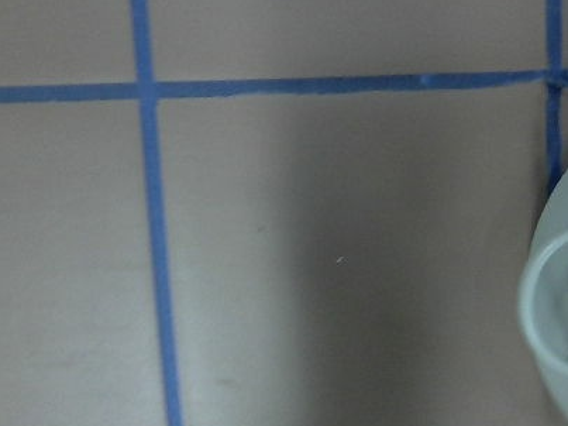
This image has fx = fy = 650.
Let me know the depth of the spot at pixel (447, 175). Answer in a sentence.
The spot at pixel (447, 175) has a depth from the camera of 39.6 centimeters.
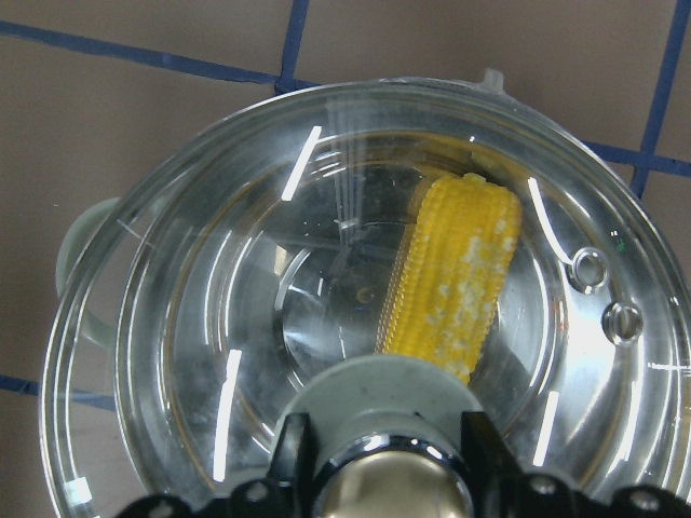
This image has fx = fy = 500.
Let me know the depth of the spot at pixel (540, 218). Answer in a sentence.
The spot at pixel (540, 218) has a depth from the camera of 22.6 centimeters.
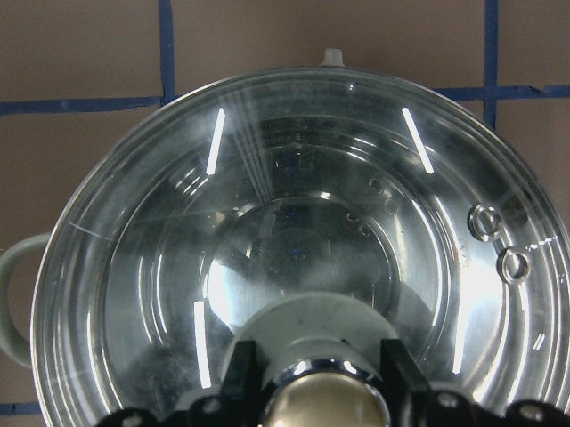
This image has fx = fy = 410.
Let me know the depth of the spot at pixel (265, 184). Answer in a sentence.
The spot at pixel (265, 184) has a depth from the camera of 22.3 centimeters.
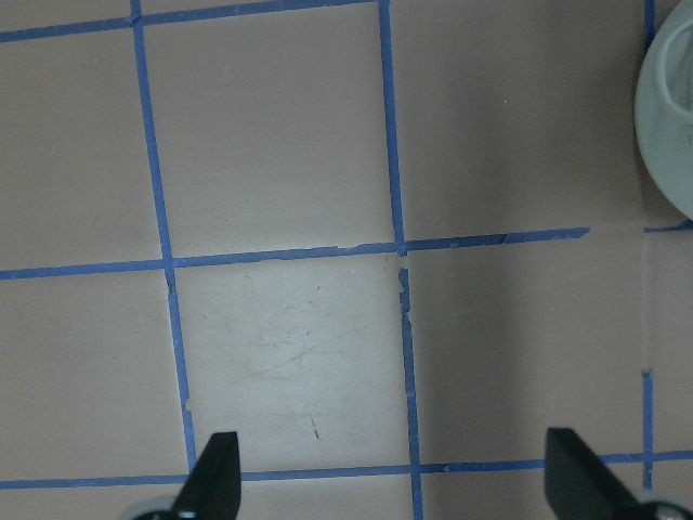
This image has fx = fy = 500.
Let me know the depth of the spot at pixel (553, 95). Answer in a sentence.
The spot at pixel (553, 95) has a depth from the camera of 47.7 centimeters.
